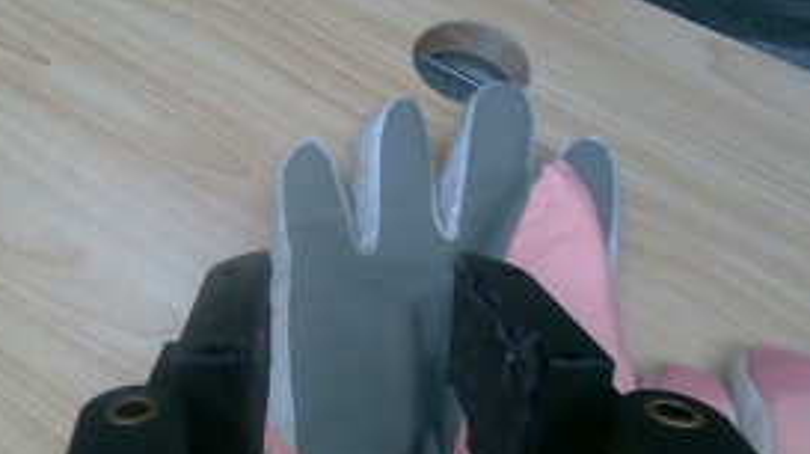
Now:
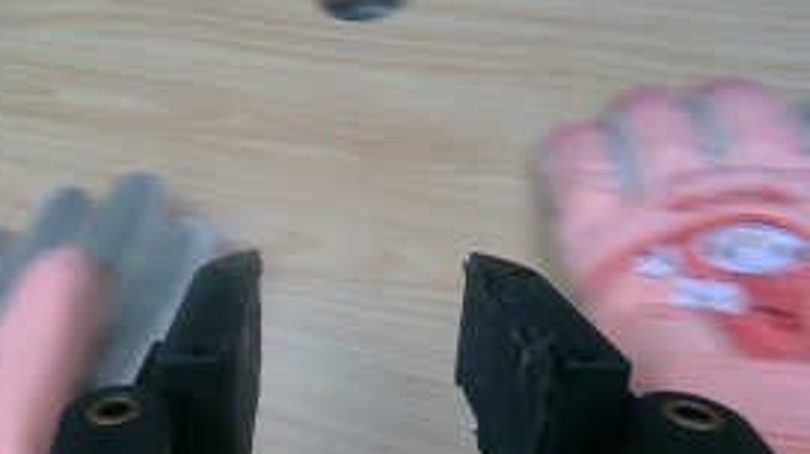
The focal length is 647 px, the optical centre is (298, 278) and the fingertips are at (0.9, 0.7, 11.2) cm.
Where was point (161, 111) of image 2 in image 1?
[172, 140]
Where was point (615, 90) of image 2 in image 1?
[748, 326]
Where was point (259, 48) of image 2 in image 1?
[320, 93]
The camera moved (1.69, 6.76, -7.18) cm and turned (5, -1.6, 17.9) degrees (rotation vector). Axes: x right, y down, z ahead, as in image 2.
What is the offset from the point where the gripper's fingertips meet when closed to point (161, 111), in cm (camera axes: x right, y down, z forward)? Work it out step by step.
Match in image 1: (172, 140)
Lens distortion: small
Without the rotation = (172, 140) rotated by (-5, 1.6, -17.9) degrees = (165, 239)
Disparity in y = 239 − 111 = 128 px
Pixels from centre = 239 − 278 = -39 px
Depth = (focal length × move down − pixels from centre × move ahead) / disparity = (647 × 6.76 − (-39) × (-7.18)) / 128 = (4373.72 − 280.02) / 128 = 4093.7 / 128 = 32.0 cm
Right of the camera = (x − centre x) × depth / focal length = (161 − 298) × 32.0 / 647 = -6.8 cm
Down from the camera = (y − centre y) × depth / focal length = (111 − 278) × 32.0 / 647 = -8.3 cm
Offset = (right, down, depth) − fingertips = (-6.8, -8.3, 32.0) − (0.9, 0.7, 11.2) = (-7.7, -9.0, 20.8) cm
If I closed now, would that point be between the fingertips? no
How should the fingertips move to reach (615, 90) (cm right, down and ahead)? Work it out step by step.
Match in image 1: (748, 326)
Lens distortion: small
Without the rotation = (748, 326) rotated by (-5, 1.6, -17.9) degrees = (777, 237)
Disparity in x = 777 − 615 = 162 px
Pixels from centre = 777 − 298 = 479 px
Depth = (focal length × move right − pixels from centre × move ahead) / disparity = (647 × 1.69 − 479 × (-7.18)) / 162 = (1093.43 − (-3439.22)) / 162 = 4532.65 / 162 = 28.0 cm
Right of the camera = (x − centre x) × depth / focal length = (615 − 298) × 28.0 / 647 = 13.7 cm
Down from the camera = (y − centre y) × depth / focal length = (90 − 278) × 28.0 / 647 = -8.1 cm
Offset = (right, down, depth) − fingertips = (13.7, -8.1, 28.0) − (0.9, 0.7, 11.2) = (12.8, -8.8, 16.8) cm
If I closed now, would that point be between the fingertips? no
